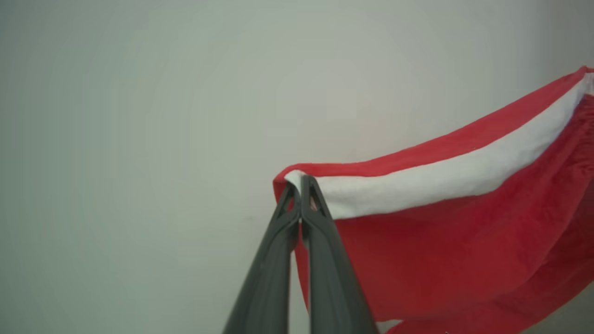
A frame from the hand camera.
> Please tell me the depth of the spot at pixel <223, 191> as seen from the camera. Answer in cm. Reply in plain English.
Somewhere near 26.3 cm.
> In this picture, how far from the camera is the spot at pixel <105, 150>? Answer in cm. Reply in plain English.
The spot at pixel <105, 150> sits about 21.8 cm away.
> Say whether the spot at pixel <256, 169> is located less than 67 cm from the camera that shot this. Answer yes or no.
yes
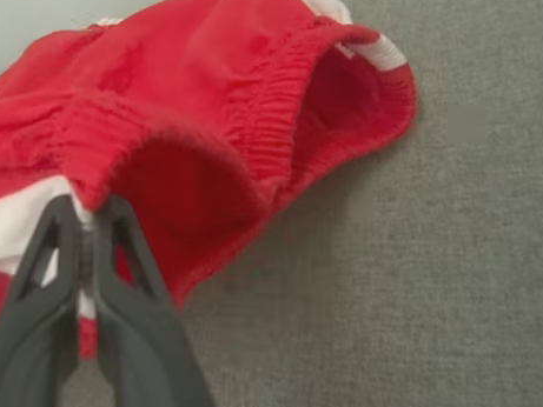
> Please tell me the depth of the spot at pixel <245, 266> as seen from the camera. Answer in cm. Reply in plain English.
Somewhere near 17.2 cm.
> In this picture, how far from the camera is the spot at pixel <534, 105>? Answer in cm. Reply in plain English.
The spot at pixel <534, 105> sits about 16.7 cm away.
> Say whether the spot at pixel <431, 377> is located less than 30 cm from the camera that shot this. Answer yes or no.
yes
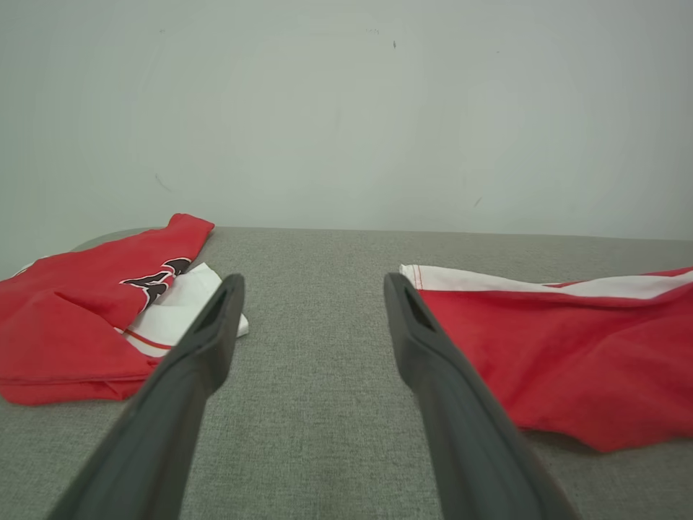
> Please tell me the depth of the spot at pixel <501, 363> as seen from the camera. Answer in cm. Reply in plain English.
Somewhere near 23.4 cm.
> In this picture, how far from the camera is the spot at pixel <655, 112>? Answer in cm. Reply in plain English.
The spot at pixel <655, 112> sits about 59.2 cm away.
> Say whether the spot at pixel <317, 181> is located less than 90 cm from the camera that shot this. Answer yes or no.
yes
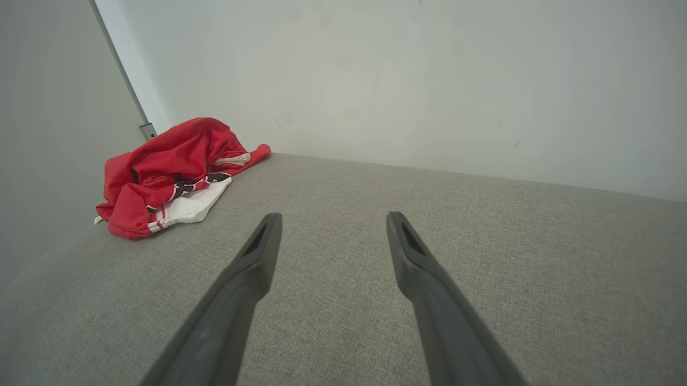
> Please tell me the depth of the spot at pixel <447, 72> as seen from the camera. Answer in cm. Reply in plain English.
Somewhere near 45.6 cm.
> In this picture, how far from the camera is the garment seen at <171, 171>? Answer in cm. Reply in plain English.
The garment seen at <171, 171> sits about 38.4 cm away.
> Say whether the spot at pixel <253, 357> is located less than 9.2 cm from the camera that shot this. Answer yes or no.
no
